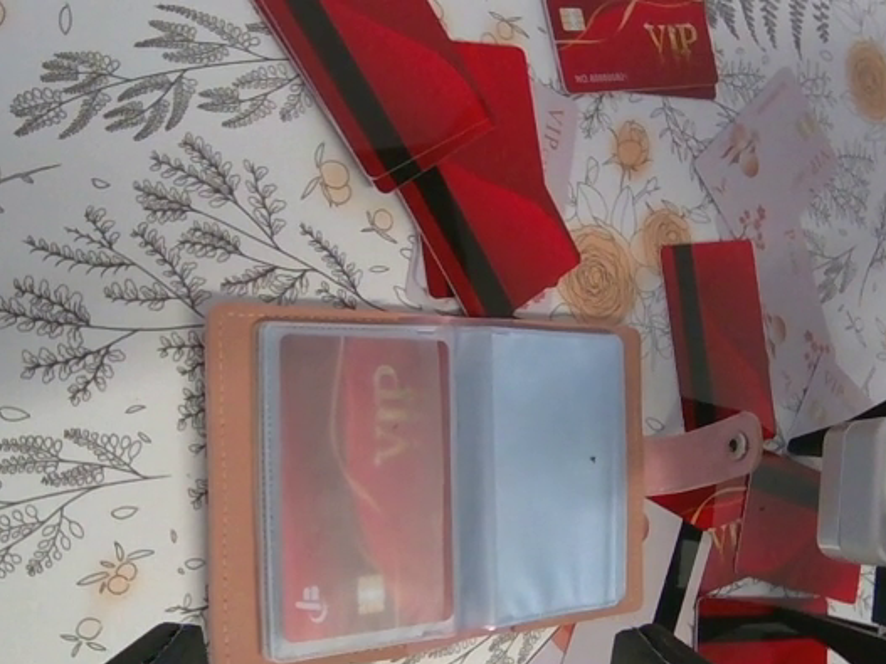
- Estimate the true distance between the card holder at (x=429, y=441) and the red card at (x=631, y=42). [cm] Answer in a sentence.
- The distance of the card holder at (x=429, y=441) from the red card at (x=631, y=42) is about 18.2 centimetres.
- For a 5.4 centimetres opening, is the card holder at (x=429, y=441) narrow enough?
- No
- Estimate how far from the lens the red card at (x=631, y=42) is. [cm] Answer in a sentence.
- The red card at (x=631, y=42) is at a depth of 28.2 centimetres.
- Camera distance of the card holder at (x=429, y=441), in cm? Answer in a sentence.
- In this image, the depth of the card holder at (x=429, y=441) is roughly 22.2 centimetres.
